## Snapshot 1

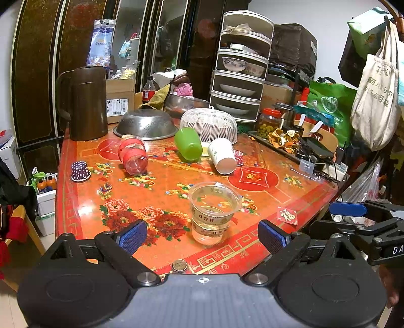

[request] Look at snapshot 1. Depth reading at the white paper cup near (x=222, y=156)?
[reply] Somewhere near 452 mm.
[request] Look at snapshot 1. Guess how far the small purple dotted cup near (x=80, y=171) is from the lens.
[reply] 355 mm.
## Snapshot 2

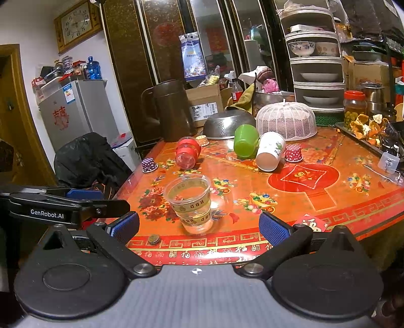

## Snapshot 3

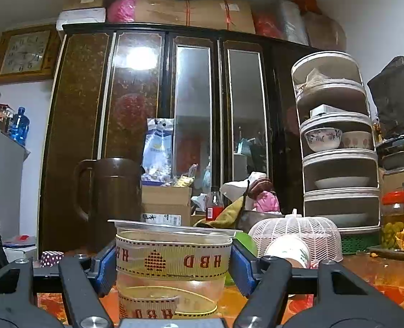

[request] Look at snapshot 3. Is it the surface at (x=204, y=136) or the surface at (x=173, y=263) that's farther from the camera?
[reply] I'd go with the surface at (x=204, y=136).
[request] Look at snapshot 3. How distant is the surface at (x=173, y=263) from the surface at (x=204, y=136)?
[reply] That's roughly 1342 mm.
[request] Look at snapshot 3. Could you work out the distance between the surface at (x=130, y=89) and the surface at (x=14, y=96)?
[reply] Straight line: 1223 mm.
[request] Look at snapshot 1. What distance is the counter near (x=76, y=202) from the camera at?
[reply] Roughly 309 mm.
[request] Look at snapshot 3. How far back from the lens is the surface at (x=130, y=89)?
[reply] 1408 mm, roughly.
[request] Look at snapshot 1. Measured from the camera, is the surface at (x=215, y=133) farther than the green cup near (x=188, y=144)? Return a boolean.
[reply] true
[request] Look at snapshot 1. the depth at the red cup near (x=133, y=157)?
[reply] Depth: 388 mm.
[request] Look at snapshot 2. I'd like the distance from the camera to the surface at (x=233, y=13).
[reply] Approximately 1019 mm.
